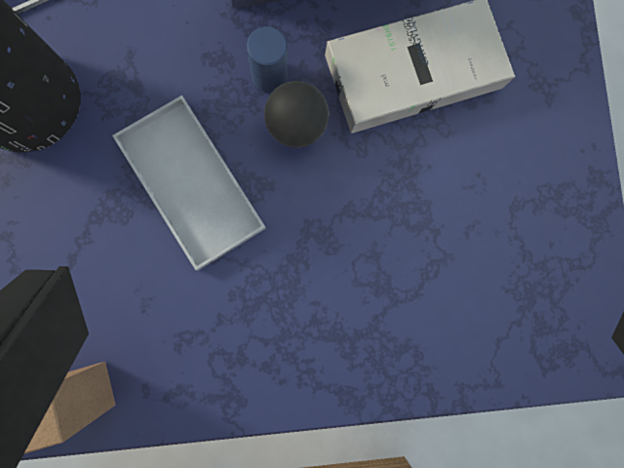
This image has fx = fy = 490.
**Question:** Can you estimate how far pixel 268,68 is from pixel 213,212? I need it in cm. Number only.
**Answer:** 10.1

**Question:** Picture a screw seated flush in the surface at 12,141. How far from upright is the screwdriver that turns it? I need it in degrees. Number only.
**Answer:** 90

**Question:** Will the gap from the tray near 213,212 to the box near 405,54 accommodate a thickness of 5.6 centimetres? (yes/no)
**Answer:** Yes

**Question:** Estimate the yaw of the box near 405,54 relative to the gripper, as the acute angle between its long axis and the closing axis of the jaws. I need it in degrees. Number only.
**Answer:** 18

